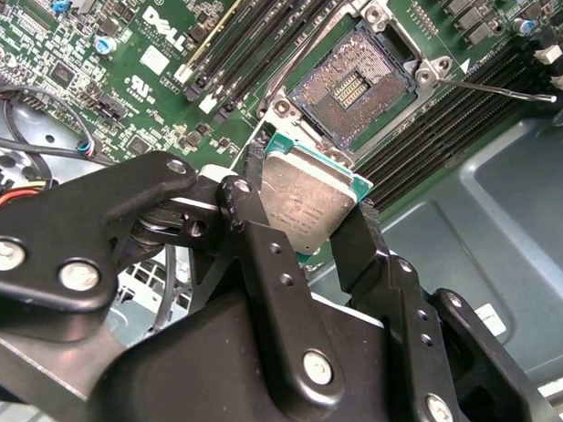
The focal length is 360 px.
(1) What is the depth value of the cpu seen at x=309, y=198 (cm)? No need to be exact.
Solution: 14 cm
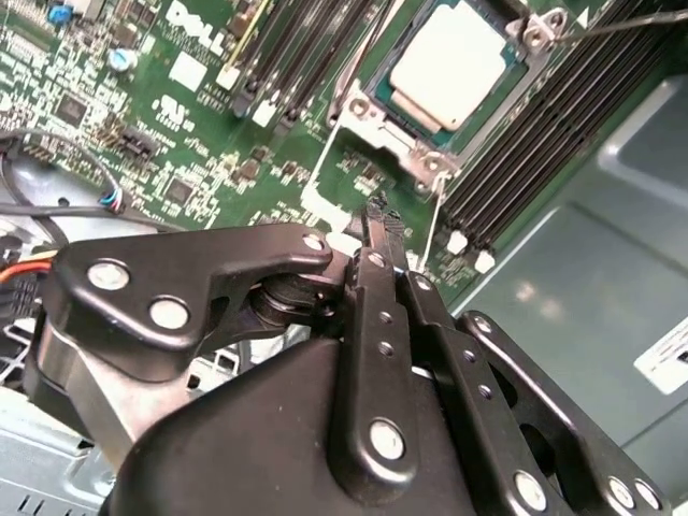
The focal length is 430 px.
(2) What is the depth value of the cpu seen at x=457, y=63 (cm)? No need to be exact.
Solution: 19 cm
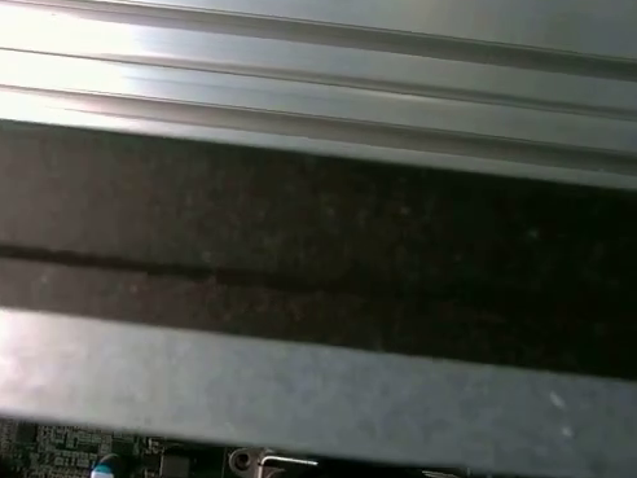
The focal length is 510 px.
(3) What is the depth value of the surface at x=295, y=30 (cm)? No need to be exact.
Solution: 21 cm
